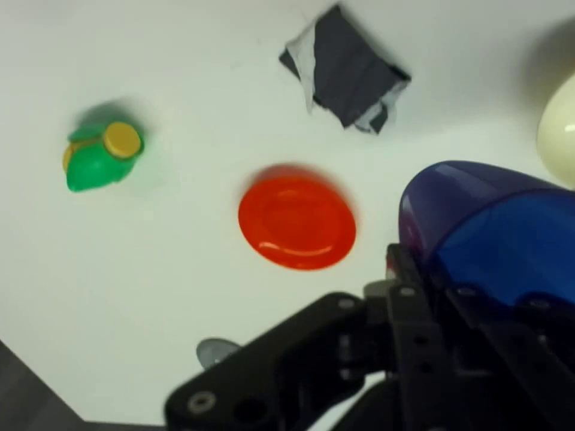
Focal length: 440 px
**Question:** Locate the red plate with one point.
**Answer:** (x=297, y=222)

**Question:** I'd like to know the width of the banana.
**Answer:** Can't see any banana

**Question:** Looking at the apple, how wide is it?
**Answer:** Apple not found

